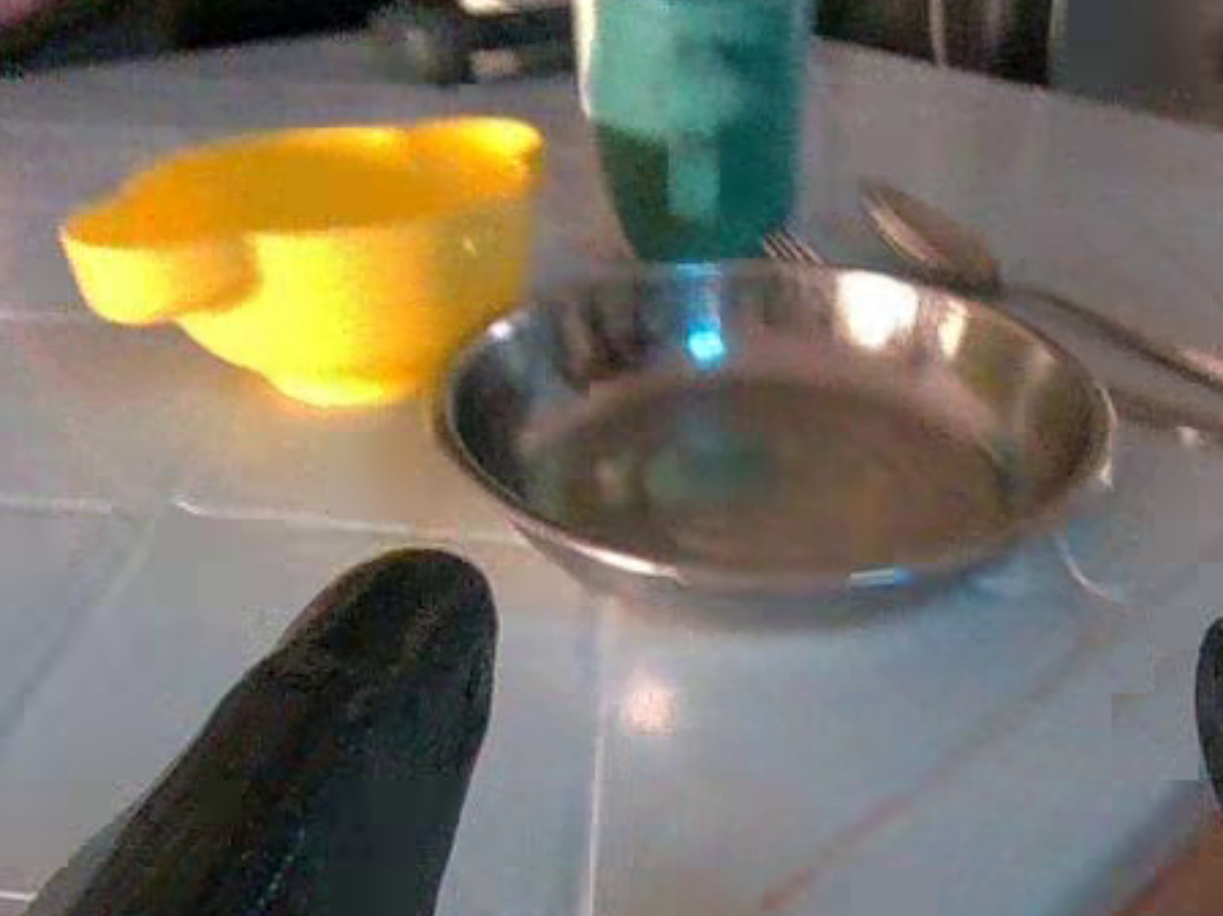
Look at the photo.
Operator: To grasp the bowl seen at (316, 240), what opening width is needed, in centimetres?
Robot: I'd say 11.1 centimetres.
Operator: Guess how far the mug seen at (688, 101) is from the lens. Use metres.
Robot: Looks like 0.352 metres.
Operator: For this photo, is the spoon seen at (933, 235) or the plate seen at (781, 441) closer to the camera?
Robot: The plate.
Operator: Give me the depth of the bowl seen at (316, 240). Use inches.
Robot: That's 10.7 inches.
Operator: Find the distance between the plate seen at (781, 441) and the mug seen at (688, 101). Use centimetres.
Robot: The distance is about 12.7 centimetres.
